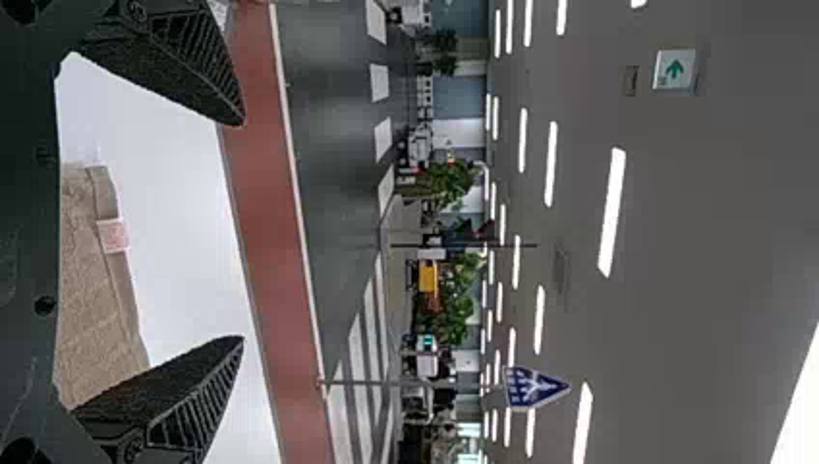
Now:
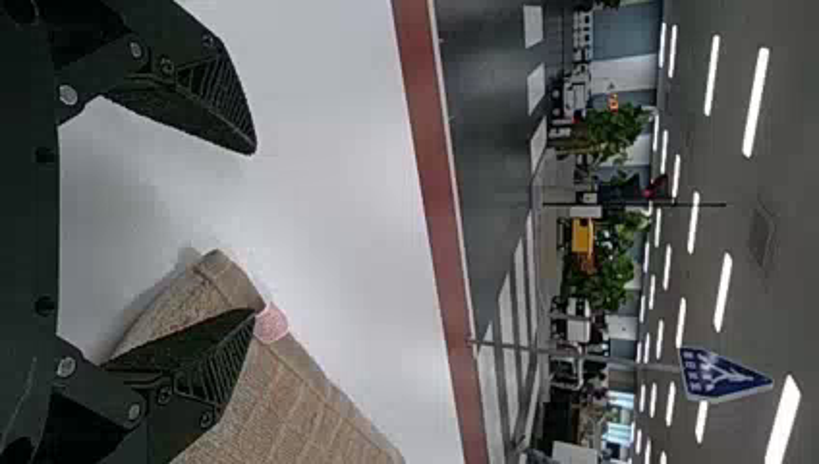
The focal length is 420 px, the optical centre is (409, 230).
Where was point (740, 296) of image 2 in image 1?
[551, 322]
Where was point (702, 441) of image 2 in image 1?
[531, 455]
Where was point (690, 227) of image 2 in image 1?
[514, 265]
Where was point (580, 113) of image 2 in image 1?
[423, 163]
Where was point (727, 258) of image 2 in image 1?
[540, 289]
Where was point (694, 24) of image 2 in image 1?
[509, 97]
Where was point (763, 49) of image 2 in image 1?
[553, 122]
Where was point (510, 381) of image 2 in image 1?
[363, 421]
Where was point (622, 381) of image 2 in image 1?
[469, 412]
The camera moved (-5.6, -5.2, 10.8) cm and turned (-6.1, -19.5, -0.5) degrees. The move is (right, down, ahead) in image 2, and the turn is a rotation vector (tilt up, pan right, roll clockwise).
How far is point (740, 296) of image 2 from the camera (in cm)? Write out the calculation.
In image 1: (551, 322)
Lens distortion: small
Without the rotation = (551, 322) rotated by (6.1, 19.5, 0.5) degrees = (733, 291)
Shift in x = 733 - 740 = -7 px, too small to triangulate
Depth by eye ≈ 522.7 cm
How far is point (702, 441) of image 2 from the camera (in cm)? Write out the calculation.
In image 1: (531, 455)
Lens distortion: small
Without the rotation = (531, 455) rotated by (6.1, 19.5, 0.5) degrees = (696, 435)
Shift in x = 696 - 702 = -6 px, too small to triangulate
Depth by eye ≈ 656.1 cm
